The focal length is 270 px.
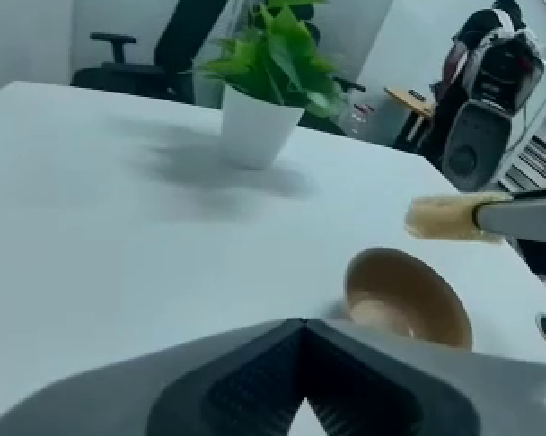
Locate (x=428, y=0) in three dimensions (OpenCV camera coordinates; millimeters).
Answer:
(1170, -1644, 1469)

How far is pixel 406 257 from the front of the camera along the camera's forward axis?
9.09 inches

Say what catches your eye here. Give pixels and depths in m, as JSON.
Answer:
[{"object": "bowl", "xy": [405, 295], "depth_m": 0.232}]

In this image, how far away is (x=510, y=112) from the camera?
0.931 metres

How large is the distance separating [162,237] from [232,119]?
0.164 m

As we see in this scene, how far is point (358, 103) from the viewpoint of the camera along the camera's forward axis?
2029mm

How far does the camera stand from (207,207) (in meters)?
0.276

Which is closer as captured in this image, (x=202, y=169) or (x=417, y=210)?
(x=417, y=210)

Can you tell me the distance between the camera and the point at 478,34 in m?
0.844

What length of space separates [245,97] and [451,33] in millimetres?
2488

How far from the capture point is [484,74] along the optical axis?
2.913 ft

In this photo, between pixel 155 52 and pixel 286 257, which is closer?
pixel 286 257

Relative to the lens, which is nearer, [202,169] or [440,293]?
[440,293]

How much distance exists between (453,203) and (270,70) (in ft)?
0.742

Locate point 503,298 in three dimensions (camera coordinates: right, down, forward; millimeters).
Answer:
(312, 121, 295)

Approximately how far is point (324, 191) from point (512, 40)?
125.4 centimetres

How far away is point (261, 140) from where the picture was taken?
31.5cm

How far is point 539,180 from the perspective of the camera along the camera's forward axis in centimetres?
261.5
